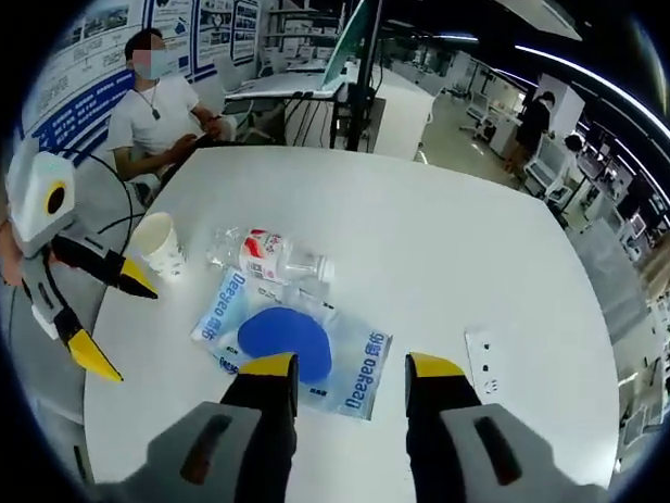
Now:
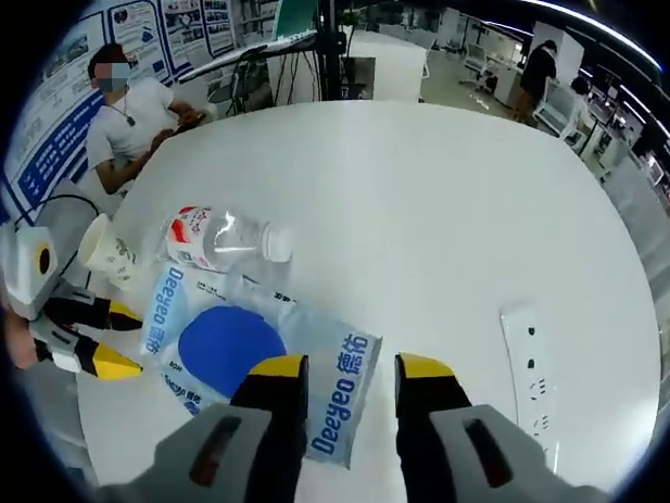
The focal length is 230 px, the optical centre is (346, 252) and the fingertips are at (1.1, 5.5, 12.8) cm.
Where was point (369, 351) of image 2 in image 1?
[385, 343]
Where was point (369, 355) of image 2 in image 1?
[384, 346]
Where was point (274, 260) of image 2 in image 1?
[324, 280]
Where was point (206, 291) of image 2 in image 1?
[266, 295]
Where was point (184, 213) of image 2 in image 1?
[256, 234]
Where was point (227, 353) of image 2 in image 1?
[284, 342]
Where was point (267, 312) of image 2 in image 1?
[317, 315]
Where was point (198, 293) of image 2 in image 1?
[258, 296]
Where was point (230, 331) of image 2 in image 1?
[286, 327]
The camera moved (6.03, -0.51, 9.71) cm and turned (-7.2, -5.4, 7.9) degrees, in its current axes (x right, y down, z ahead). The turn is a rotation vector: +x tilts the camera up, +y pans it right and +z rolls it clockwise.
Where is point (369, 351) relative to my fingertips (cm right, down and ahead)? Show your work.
In image 1: (385, 343)
Lens distortion: small
With the camera's turn undone = (385, 343) rotated by (7.2, 5.4, -7.9) degrees = (416, 305)
Parallax in x = 416 - 369 = 47 px
Pixels from centre = 416 - 346 = 70 px
Depth = (focal length * move right - pixels from centre * move ahead) / parallax = (230 * 6.03 - 70 * 9.71) / 47 = (1386.9 - 679.7) / 47 = 707.2 / 47 = 15.0 cm
Right of the camera ~ 1.7 cm
Down from the camera ~ 7.0 cm
Offset = (right, down, depth) - fingertips = (1.7, 7.0, 15.0) - (1.1, 5.5, 12.8) = (0.6, 1.5, 2.2) cm
Would the fingertips close on that exact spot? no
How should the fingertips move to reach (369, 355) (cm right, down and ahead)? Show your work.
In image 1: (384, 346)
Lens distortion: small
With the camera's turn undone = (384, 346) rotated by (7.2, 5.4, -7.9) degrees = (415, 308)
Parallax in y = 308 - 355 = -47 px
Pixels from centre = 308 - 252 = 56 px
Depth = (focal length * move down - pixels from centre * move ahead) / parallax = (230 * (-0.51) - 56 * 9.71) / (-47) = (-117.3 - 543.76) / (-47) = -661.06 / (-47) = 14.1 cm
Right of the camera ~ 1.5 cm
Down from the camera ~ 6.9 cm
Offset = (right, down, depth) - fingertips = (1.5, 6.9, 14.1) - (1.1, 5.5, 12.8) = (0.4, 1.4, 1.3) cm
Would the fingertips close on that exact spot? maybe
